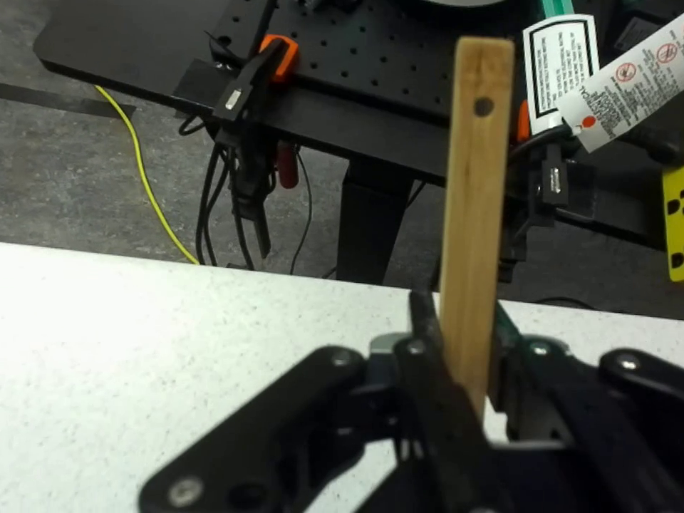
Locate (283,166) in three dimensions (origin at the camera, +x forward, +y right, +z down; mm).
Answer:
(527, -58, -91)

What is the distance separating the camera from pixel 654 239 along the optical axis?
0.376m

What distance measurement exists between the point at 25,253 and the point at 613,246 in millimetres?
1304

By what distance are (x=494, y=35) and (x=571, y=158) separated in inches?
4.82

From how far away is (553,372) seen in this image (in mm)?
112

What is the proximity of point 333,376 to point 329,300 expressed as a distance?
0.199 m

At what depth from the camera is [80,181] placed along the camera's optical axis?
1277 millimetres

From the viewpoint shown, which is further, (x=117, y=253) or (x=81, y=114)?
(x=81, y=114)

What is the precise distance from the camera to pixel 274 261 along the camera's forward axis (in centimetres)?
117.4

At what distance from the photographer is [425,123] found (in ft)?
1.328

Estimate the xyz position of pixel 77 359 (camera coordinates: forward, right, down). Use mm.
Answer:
(294, -147, 57)

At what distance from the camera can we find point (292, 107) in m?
0.406

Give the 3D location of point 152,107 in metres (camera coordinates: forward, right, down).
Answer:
(1.368, -0.493, -0.386)

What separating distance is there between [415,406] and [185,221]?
1.218 meters

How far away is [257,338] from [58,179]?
1.187 metres

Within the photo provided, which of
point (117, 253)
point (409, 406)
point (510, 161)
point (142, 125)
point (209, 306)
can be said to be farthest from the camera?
point (142, 125)

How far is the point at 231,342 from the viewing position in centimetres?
30.0

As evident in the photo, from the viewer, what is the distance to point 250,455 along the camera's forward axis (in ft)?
0.300

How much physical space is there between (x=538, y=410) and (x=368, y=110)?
1.103 ft

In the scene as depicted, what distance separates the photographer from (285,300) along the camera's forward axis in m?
0.311

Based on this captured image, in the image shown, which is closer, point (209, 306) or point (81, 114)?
point (209, 306)

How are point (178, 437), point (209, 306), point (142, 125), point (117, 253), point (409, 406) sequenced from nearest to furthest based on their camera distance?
point (409, 406) < point (178, 437) < point (209, 306) < point (117, 253) < point (142, 125)

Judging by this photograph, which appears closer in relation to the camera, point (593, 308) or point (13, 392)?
point (13, 392)
